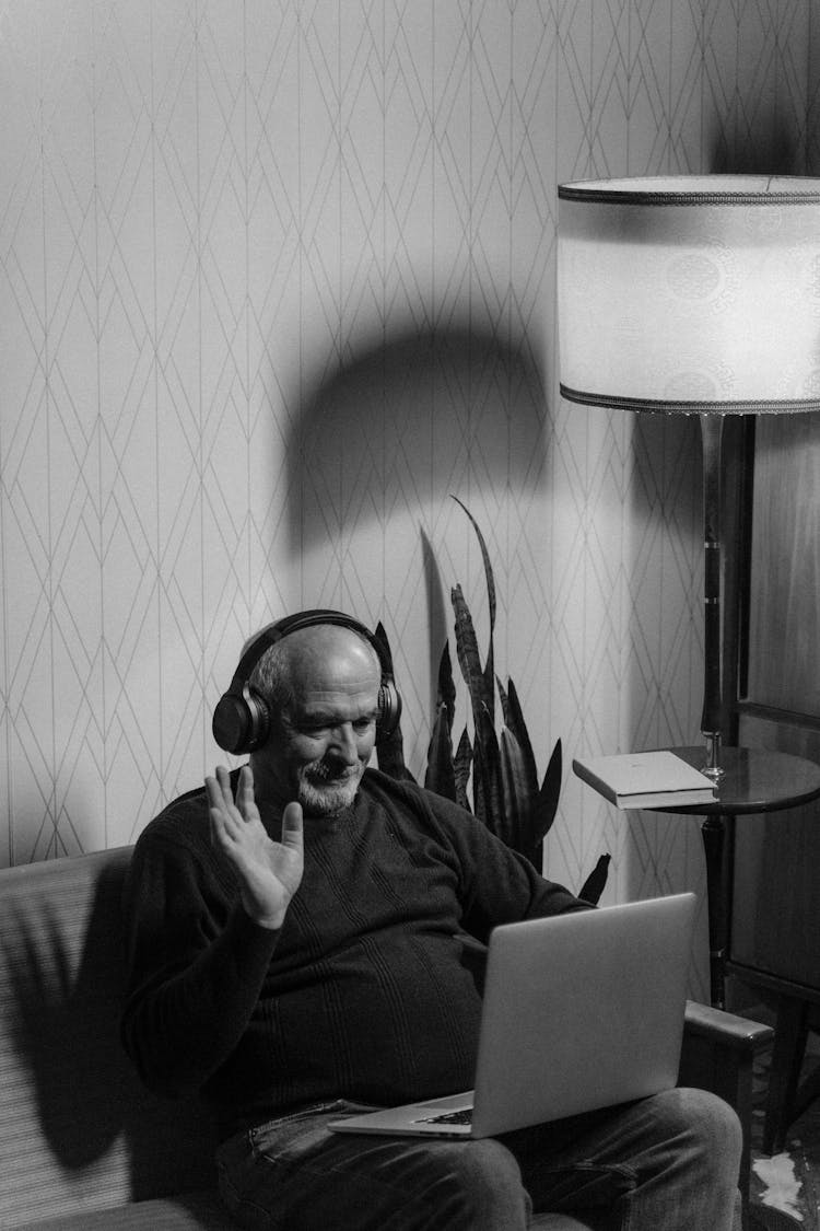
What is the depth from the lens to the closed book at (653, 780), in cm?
279.1
